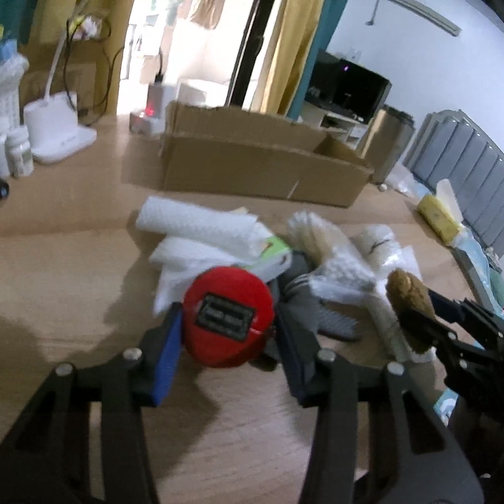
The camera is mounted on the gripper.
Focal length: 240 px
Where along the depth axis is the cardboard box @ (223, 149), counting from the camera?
Looks like 20.4 centimeters.
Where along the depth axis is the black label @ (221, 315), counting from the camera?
Looks like 9.7 centimeters.
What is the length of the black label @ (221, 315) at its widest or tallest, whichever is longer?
2.2 centimeters or so.
